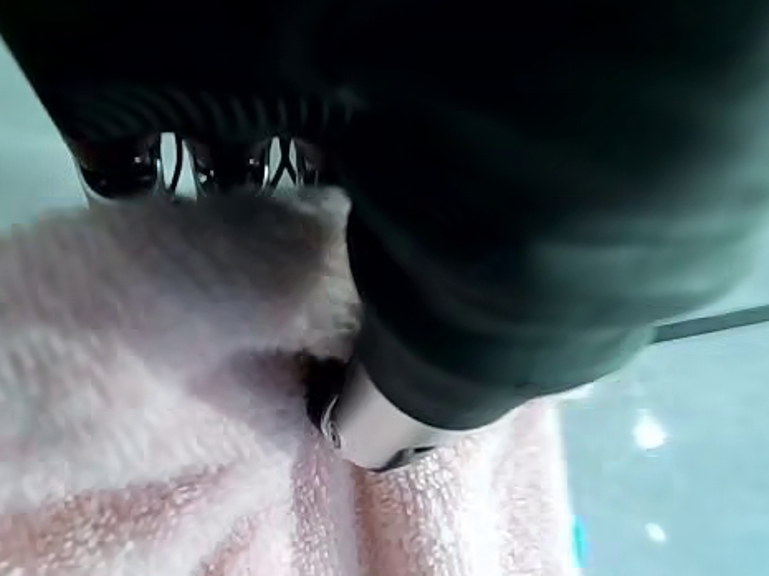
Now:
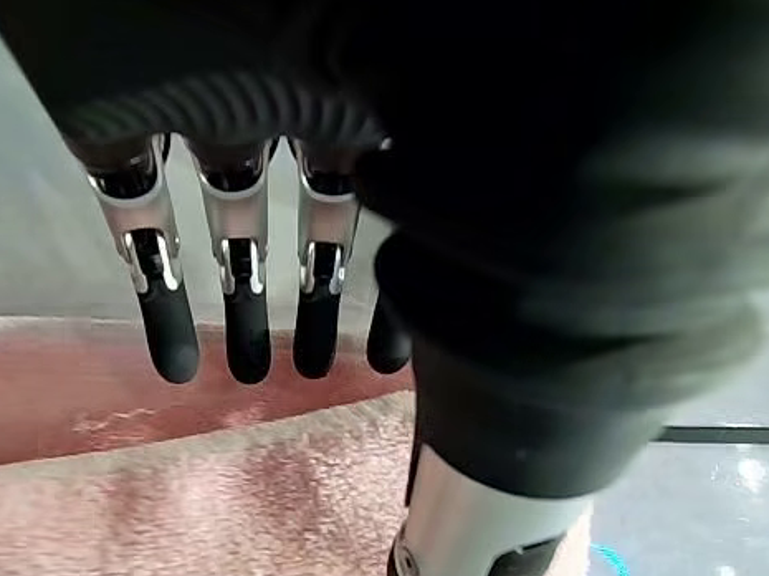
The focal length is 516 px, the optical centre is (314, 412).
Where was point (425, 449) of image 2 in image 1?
on the gripper
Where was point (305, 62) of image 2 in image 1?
on the gripper
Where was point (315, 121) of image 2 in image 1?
on the gripper
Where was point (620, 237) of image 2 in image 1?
on the gripper
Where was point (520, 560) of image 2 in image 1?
on the gripper
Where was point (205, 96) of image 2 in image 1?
on the gripper
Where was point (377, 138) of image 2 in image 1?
on the gripper
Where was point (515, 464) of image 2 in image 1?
on the gripper
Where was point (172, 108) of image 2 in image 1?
on the gripper
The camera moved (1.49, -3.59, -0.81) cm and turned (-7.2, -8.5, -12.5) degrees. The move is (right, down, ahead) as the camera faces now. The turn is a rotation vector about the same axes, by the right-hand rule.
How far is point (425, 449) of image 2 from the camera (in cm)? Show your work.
Same point in image 1: it moves with the camera, so can't triangulate
Depth ≈ 8.7 cm
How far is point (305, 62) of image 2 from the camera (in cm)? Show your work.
Same point in image 1: it moves with the camera, so can't triangulate
Depth ≈ 5.5 cm
